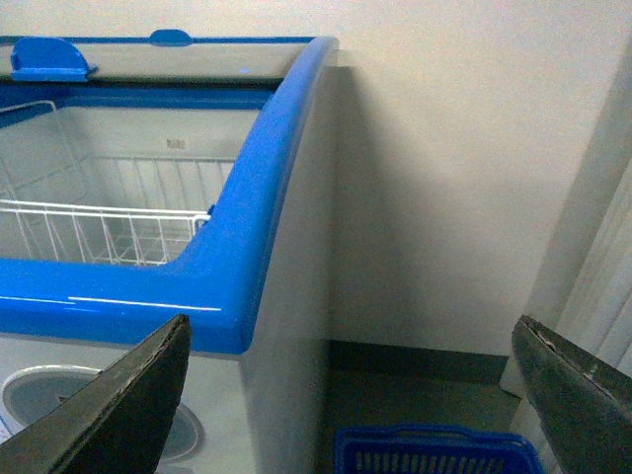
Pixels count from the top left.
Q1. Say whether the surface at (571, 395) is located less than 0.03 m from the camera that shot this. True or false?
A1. False.

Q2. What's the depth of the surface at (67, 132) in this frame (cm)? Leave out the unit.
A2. 70.7

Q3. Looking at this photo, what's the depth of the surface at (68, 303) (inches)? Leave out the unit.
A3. 7.0

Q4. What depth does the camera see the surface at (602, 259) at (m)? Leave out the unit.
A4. 0.565

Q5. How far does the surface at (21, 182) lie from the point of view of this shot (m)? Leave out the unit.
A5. 0.616

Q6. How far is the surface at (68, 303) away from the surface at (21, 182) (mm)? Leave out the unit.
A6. 576

